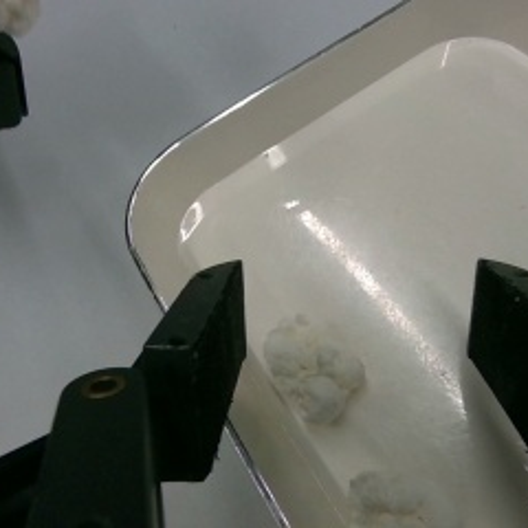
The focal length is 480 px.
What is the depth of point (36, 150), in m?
0.19
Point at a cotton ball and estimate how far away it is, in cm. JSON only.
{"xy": [320, 394], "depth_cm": 11.0}
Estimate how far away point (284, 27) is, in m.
0.20
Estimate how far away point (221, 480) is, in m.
0.12
